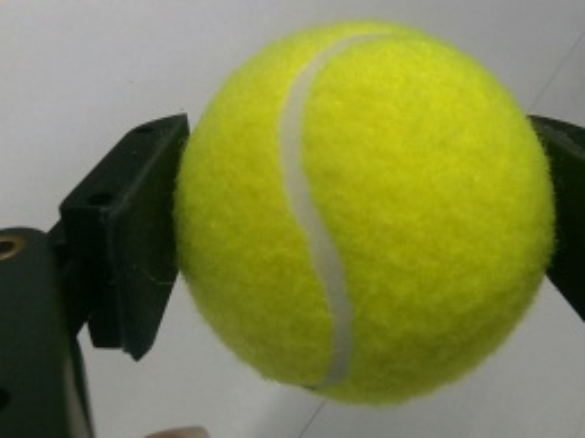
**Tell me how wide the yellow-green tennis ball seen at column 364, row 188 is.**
roughly 6.4 centimeters

